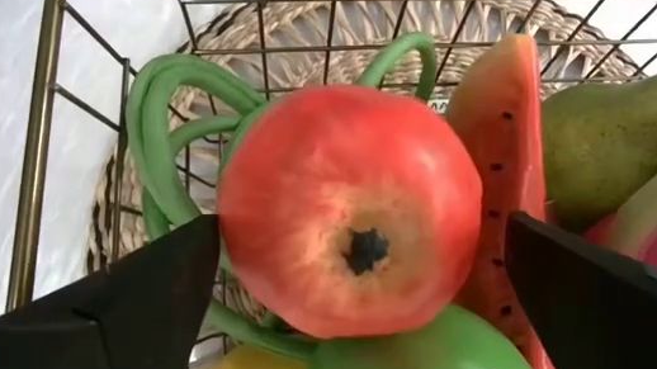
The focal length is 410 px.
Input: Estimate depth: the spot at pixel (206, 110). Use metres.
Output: ~0.224 m
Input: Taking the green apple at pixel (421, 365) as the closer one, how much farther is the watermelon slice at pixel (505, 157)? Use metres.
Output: ~0.039 m
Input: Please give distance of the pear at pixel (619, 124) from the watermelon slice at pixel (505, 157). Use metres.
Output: ~0.057 m
